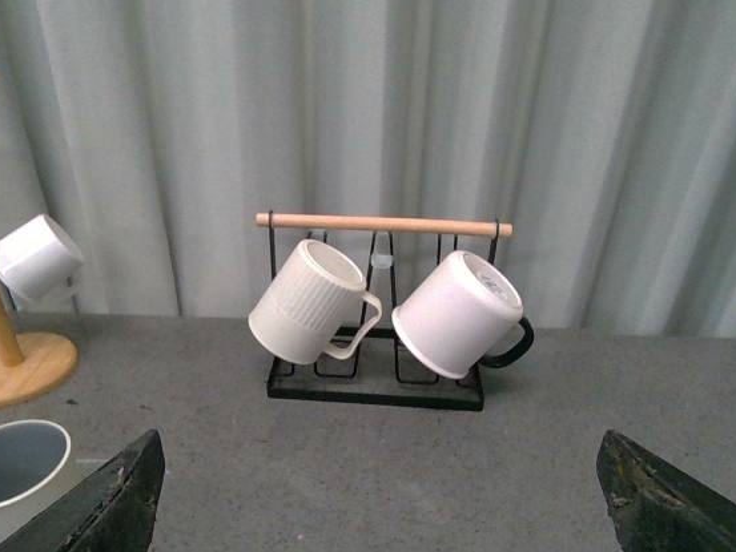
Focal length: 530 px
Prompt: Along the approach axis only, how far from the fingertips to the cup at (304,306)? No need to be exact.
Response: 35cm

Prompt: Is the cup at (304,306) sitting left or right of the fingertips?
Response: left

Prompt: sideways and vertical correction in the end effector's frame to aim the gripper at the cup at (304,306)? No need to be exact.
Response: left by 3cm and down by 16cm

